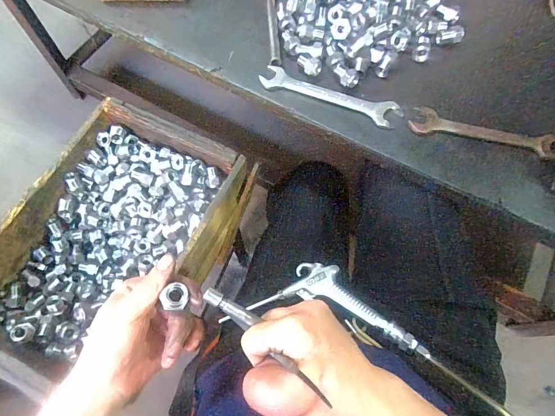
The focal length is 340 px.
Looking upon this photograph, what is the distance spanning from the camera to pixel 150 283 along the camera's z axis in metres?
0.271

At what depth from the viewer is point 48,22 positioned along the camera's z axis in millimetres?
910

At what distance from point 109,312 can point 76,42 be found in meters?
1.020

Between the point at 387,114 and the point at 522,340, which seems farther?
the point at 522,340

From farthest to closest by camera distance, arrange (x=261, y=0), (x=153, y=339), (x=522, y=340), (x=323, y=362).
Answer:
(x=522, y=340) > (x=261, y=0) > (x=153, y=339) > (x=323, y=362)

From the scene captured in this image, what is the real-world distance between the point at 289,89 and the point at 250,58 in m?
0.071

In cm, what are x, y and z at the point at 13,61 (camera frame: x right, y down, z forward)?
(-92.0, -51.0, 114.5)

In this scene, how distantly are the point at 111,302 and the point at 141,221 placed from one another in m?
0.227

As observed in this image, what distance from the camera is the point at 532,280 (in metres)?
0.874

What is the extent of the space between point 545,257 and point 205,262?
83.6cm

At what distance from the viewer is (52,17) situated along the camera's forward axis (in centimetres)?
90.9

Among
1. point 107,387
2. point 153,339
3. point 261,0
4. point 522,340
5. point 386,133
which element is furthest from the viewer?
point 522,340

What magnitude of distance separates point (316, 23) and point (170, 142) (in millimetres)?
255

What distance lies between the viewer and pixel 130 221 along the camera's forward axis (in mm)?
480

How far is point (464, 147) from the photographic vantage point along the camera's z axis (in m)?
0.420

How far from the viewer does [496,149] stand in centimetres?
41.3

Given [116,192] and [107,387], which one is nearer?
[107,387]

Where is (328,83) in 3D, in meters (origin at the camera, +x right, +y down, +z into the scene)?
(0.065, -0.160, 0.443)

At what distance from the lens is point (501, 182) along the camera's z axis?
412 mm

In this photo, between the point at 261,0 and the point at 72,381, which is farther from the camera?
the point at 261,0

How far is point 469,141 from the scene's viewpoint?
419 millimetres

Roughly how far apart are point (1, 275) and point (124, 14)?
0.396 m

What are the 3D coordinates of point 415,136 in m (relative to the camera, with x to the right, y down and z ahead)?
(0.167, -0.086, 0.425)
